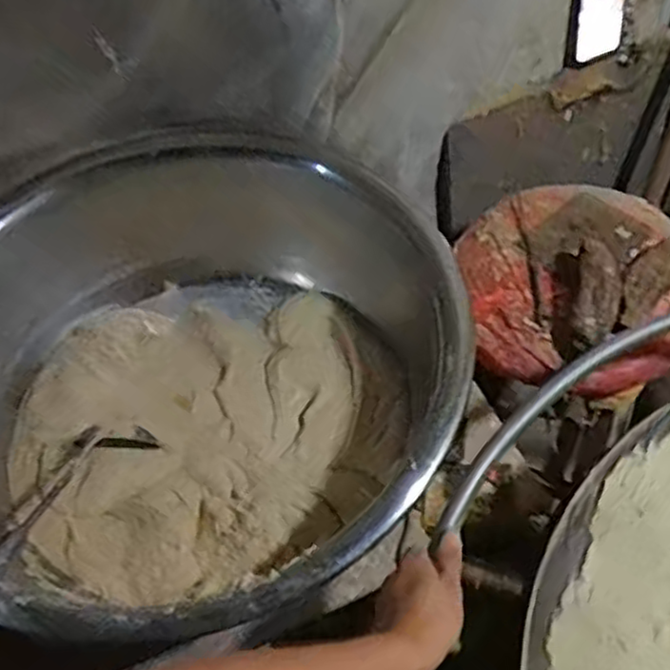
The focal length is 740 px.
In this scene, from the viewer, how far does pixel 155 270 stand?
103.4 cm

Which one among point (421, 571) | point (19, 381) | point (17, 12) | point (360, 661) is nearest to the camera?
point (360, 661)

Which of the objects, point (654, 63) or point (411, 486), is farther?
point (654, 63)

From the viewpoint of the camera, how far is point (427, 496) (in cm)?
81.8

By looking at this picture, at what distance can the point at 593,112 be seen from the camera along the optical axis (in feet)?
3.860

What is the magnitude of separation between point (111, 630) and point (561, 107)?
950 millimetres

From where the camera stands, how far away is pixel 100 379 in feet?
3.182

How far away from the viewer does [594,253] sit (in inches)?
33.83

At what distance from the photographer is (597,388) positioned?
2.786 feet

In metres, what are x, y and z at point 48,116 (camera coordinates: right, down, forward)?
(-0.322, -0.241, 0.941)

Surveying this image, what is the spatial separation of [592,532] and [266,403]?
1.485 feet

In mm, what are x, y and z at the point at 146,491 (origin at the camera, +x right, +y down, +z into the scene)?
(-211, 181, 850)

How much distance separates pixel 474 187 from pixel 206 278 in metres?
0.437

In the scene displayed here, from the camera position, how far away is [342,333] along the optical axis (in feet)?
3.113

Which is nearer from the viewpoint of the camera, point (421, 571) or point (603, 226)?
point (421, 571)

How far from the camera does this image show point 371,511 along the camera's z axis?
651 millimetres

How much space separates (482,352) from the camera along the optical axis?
0.880 m

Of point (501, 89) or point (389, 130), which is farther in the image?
point (501, 89)

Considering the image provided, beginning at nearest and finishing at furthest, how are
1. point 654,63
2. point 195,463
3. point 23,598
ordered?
point 23,598 → point 195,463 → point 654,63

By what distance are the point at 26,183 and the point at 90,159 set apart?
0.084m

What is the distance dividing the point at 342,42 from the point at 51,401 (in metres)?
0.544

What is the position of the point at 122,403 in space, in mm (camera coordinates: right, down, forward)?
(-257, 89, 941)

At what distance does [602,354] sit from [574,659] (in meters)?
0.307
